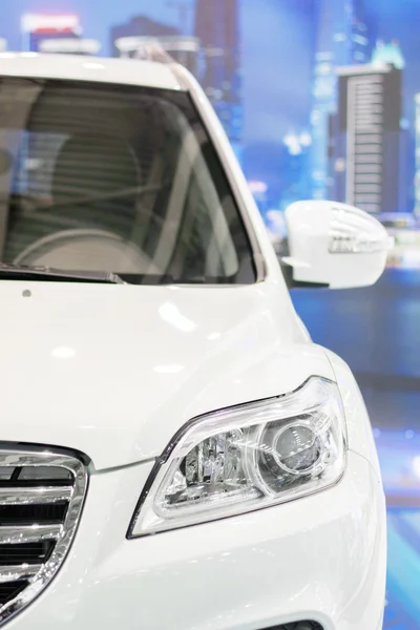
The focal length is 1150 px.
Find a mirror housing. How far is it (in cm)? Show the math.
Location: (334, 246)
Endpoints: (289, 234), (385, 257)
Apparent size = √((385 - 289)² + (257 - 234)²) = 99 px
Actual size ≈ 27.6 cm
Depth = focal length · actual size / apparent size = 1150 · 27.6 / 99 = 320.6 cm
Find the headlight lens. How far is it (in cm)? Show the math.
Location: (247, 459)
Endpoints: (133, 518), (343, 417)
Apparent size = √((343 - 133)² + (518 - 417)²) = 233 px
Actual size ≈ 47.1 cm
Depth = focal length · actual size / apparent size = 1150 · 47.1 / 233 = 232.5 cm
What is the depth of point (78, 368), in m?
2.33
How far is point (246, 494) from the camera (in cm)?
230.9
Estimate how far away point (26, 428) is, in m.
2.21
